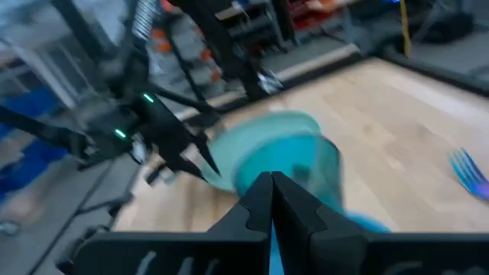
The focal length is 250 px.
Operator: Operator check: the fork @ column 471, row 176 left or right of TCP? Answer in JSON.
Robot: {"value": "right"}
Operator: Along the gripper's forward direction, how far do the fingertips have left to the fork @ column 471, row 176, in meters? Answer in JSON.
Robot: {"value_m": 0.167}
